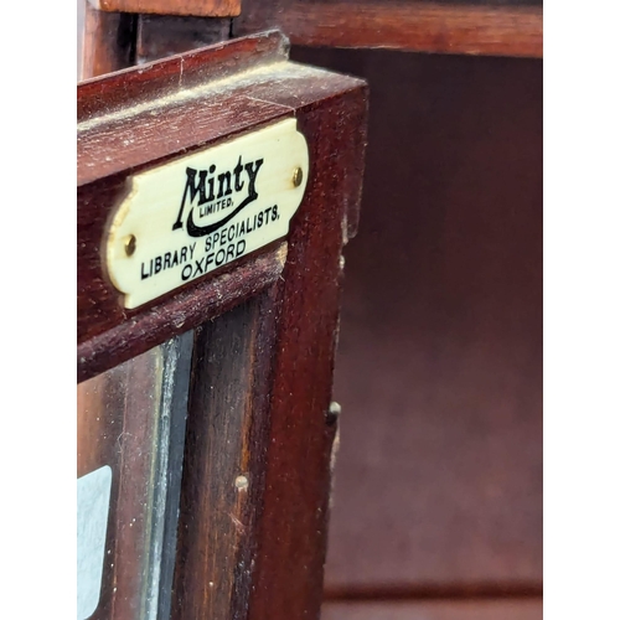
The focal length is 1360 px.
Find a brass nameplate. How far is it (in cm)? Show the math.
Pixel: (205, 211)
Opposite edges: (108, 273), (306, 144)
Size in pixels = sqrt((306 - 108)**2 + (273 - 144)**2) = 236 px
Real size ~ 3.9 cm
Depth = focal length * real size / size in pixels = 1360 * 3.9 / 236 = 22.5 cm
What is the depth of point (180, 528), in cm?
26.6
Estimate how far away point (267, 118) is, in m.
0.234
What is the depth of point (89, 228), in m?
0.207
